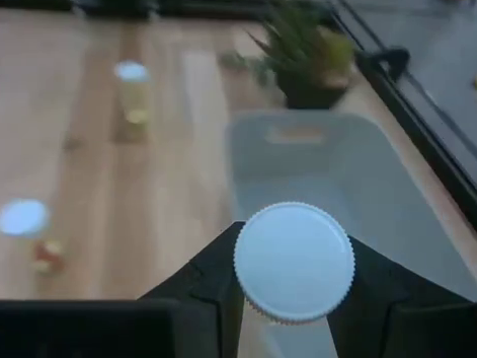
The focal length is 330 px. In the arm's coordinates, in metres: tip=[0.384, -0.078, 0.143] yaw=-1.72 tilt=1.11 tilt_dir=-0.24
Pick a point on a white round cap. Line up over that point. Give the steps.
White round cap: at (21, 217)
Spot straight below the gripper: (223, 355)
Gap right in the picture ≈ -0.132 m
Gap up in the picture ≈ 0.053 m
Picture right, in the arm's axes = (cos(yaw), sin(yaw)) = (cos(-1.72), sin(-1.72)) = (-0.149, -0.989)
Picture up, in the arm's axes = (-sin(yaw), cos(yaw)) = (0.989, -0.149)
Move = gap right × picture right + gap up × picture up = -0.132 × (-0.149, -0.989) + 0.053 × (0.989, -0.149) = (0.072, 0.123) m
New position = tip + move = (0.384, -0.078) + (0.072, 0.123) = (0.456, 0.045) m
Length of the move = √(0.072² + 0.123²) = 0.143 m
Lined up before moving (within 0.02 m)? 0.143 ≥ 0.02, so no
